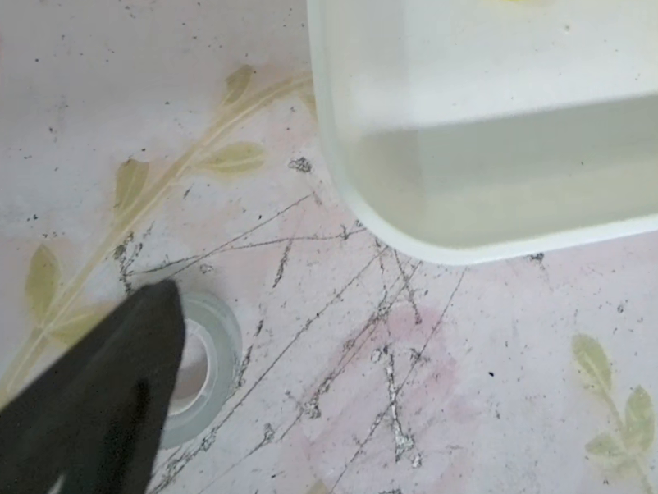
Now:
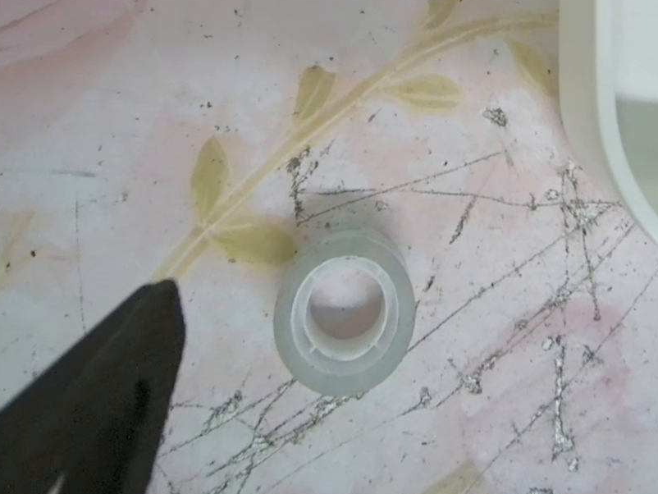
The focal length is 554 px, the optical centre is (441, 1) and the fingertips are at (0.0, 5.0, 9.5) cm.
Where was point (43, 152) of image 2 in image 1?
out of view
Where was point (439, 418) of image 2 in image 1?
[284, 449]
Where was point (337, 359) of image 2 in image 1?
[172, 415]
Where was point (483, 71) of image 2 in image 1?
[283, 128]
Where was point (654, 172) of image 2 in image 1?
[446, 185]
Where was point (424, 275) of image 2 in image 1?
[253, 321]
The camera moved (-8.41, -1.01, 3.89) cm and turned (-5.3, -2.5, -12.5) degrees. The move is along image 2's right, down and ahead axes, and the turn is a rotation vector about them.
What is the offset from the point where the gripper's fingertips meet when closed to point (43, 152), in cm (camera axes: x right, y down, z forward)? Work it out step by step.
In image 1: out of view, so can't triangulate
Depth by eye: about 19.1 cm
Right of the camera: about -13.8 cm
Down from the camera: about 4.9 cm
From the fingertips = (right, down, depth) - fingertips = (-13.8, 4.9, 19.1) - (0.0, 5.0, 9.5) = (-13.8, -0.1, 9.6) cm
Between the fingers? no
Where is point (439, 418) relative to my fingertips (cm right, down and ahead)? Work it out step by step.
In image 1: (284, 449)
Lens distortion: small
Without the rotation = (284, 449) rotated by (5.3, 2.5, 12.5) degrees = (238, 327)
Parallax in x = 238 - 439 = -201 px
Pixels from centre = 238 - 441 = -203 px
Depth = (focal length * move right - pixels from centre * move ahead) / parallax = (554 * (-8.41) - (-203) * 3.89) / (-201) = (-4659.14 - (-789.67)) / (-201) = -3869.47 / (-201) = 19.3 cm
Right of the camera: about -0.1 cm
Down from the camera: about 13.6 cm
From the fingertips = (right, down, depth) - fingertips = (-0.1, 13.6, 19.3) - (0.0, 5.0, 9.5) = (-0.1, 8.6, 9.8) cm
Between the fingers? no
